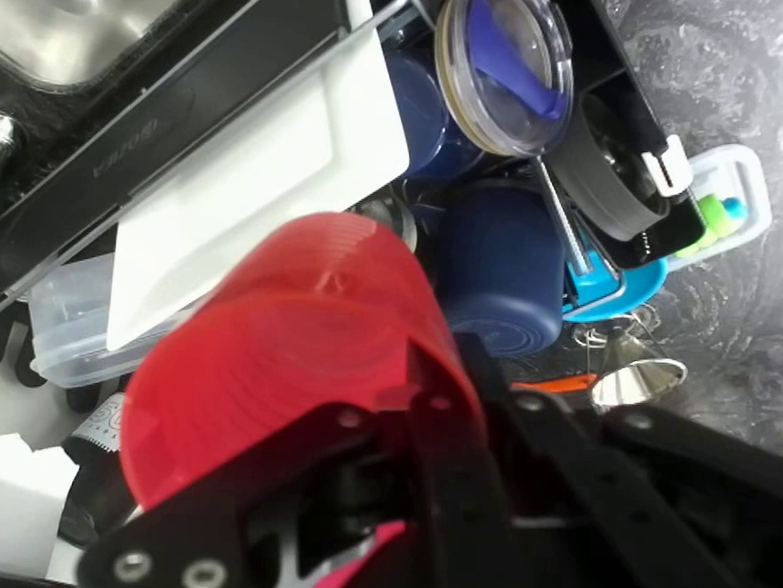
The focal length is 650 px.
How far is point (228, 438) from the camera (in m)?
0.180
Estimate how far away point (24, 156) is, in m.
0.517
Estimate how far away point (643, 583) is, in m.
0.077
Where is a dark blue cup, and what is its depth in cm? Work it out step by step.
Pixel: (498, 237)
Opposite edges: (438, 270), (564, 273)
Size in the image = √((564 − 438)² + (273 − 270)²) = 126 px
Actual size ≈ 8.5 cm
Depth = focal length × actual size / size in the image = 650 × 8.5 / 126 = 43.8 cm
